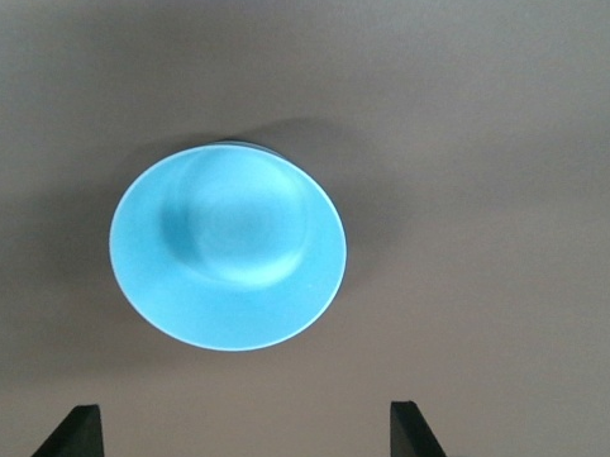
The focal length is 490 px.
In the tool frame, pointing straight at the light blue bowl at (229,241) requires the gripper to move up.
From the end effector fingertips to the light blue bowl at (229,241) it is 5.7 in.
